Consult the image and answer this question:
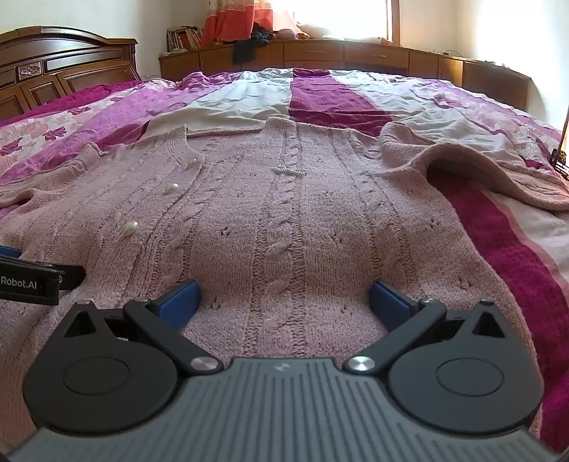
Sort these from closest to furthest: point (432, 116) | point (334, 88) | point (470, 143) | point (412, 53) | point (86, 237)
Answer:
1. point (86, 237)
2. point (470, 143)
3. point (432, 116)
4. point (334, 88)
5. point (412, 53)

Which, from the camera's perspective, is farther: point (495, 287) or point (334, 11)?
point (334, 11)

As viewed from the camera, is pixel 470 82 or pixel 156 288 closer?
pixel 156 288

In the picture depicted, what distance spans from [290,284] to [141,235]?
0.345ft

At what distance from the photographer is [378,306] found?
4.75 inches

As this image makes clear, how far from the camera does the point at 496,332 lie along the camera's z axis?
5.9 cm

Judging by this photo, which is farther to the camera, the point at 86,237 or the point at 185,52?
the point at 185,52

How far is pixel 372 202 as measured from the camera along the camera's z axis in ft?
0.607

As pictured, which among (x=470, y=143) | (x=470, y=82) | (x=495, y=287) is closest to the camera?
(x=495, y=287)

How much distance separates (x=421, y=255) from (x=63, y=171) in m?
0.439

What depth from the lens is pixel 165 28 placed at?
1950 mm

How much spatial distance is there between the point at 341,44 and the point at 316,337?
2.454 m

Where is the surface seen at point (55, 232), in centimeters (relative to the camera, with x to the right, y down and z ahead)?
(-20.2, 0.9, 17.0)

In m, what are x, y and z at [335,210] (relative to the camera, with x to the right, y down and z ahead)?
(0.035, -0.008, 0.179)

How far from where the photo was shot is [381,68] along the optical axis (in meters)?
1.964

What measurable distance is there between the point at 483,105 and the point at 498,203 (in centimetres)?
75.5

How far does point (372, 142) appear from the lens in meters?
0.345

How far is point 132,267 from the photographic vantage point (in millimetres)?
143

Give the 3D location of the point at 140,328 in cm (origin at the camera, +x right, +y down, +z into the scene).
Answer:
(-4.4, 3.2, 6.8)

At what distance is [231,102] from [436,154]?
0.541m

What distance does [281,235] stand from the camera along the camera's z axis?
0.524ft

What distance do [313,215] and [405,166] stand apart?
0.099 metres

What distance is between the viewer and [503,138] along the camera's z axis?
315mm
